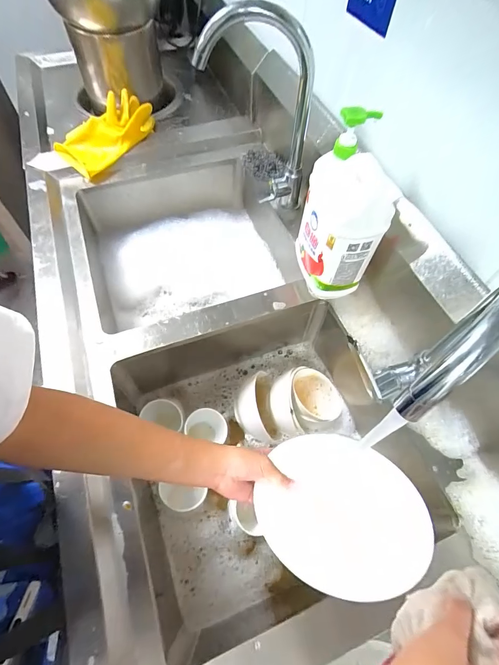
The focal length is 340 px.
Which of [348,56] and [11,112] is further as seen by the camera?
[11,112]

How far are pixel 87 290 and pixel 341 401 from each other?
0.543m

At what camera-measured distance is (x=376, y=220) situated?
44.6cm

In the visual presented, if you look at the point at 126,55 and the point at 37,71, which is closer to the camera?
the point at 126,55

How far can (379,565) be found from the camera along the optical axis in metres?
0.342

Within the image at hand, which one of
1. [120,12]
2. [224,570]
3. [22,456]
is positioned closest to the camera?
[22,456]

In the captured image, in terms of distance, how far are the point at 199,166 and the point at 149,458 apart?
680 mm

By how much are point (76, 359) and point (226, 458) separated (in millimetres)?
291

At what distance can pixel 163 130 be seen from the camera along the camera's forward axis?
0.838 meters

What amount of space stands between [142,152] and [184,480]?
2.381 feet

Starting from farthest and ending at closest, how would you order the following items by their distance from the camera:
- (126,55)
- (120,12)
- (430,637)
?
(126,55) → (120,12) → (430,637)

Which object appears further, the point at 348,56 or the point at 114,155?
the point at 114,155

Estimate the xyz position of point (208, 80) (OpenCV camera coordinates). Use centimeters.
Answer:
(-11.6, -70.7, 94.0)

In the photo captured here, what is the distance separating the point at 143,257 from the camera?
0.805 metres

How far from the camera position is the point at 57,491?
0.433 meters

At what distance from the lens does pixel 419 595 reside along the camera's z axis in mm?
289

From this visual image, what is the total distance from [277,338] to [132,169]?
1.676ft

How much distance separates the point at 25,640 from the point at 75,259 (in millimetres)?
548

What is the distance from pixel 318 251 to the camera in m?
0.523

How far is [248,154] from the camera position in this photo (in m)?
0.802

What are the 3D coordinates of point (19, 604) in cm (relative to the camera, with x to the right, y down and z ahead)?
(-22.7, 26.9, 33.2)

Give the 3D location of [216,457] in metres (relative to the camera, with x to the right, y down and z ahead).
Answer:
(-0.041, 0.152, 0.408)

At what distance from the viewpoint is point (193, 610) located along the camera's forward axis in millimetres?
518
